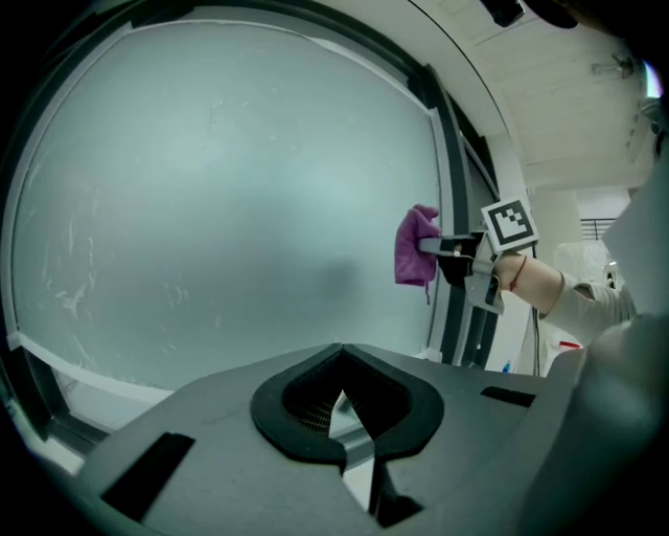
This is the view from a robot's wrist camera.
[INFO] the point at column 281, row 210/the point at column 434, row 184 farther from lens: the point at column 434, row 184
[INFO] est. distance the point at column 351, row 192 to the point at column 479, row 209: 116.5 centimetres
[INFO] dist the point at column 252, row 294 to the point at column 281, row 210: 17.3 centimetres
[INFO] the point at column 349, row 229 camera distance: 37.0 centimetres
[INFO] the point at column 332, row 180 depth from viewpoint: 34.4 centimetres
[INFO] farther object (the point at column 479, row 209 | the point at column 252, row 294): the point at column 479, row 209
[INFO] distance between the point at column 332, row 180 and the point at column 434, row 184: 48.4 centimetres
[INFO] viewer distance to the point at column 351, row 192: 36.9 centimetres
